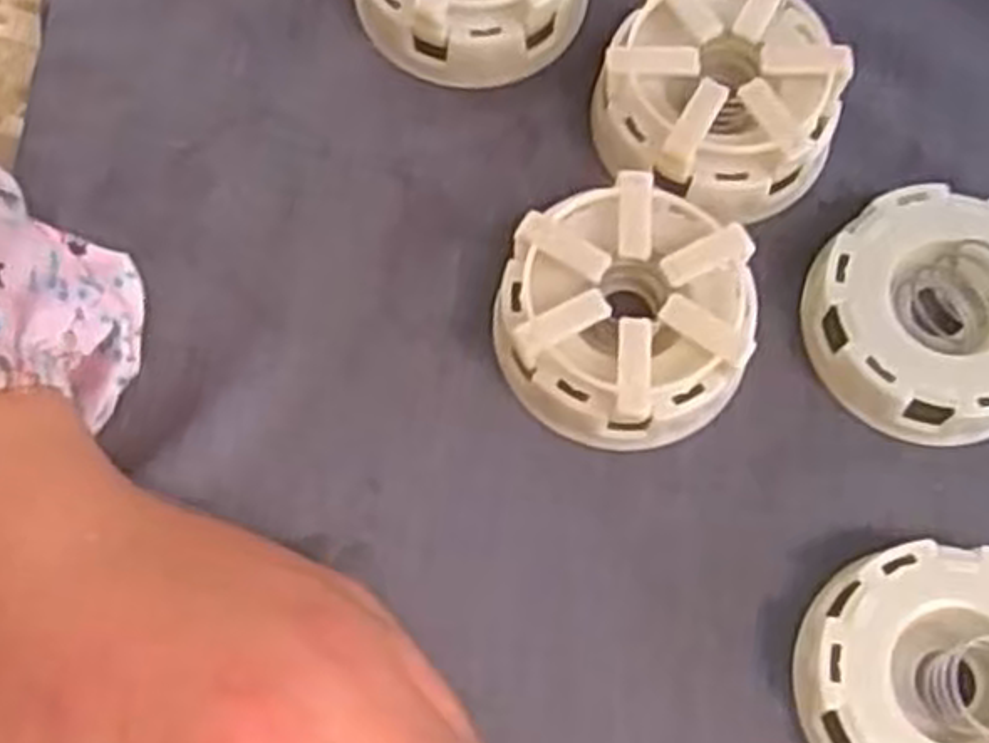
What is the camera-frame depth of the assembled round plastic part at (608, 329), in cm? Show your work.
Opposite edges: (624, 172), (624, 452)
Physical span parallel to the image plane ≈ 7.2 cm
Span in pixels = 452 − 172 = 280 px
Focal length ≈ 1230 px
Depth = focal length × physical span / span in pixels = 1230 × 7.2 / 280 = 31.6 cm
